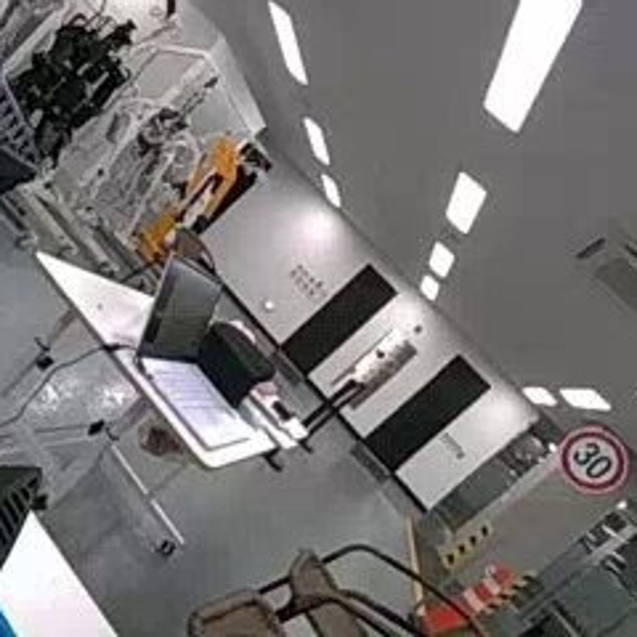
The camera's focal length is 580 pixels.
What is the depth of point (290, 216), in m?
8.87
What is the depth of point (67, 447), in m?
2.23
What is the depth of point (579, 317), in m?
5.02
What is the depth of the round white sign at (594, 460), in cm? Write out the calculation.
Actual size ≈ 47.3 cm
Opposite edges: (561, 460), (627, 460)
Size in the image = 627 - 561 = 66 px
Depth = focal length * actual size / size in the image = 580 * 47.3 / 66 = 415.7 cm
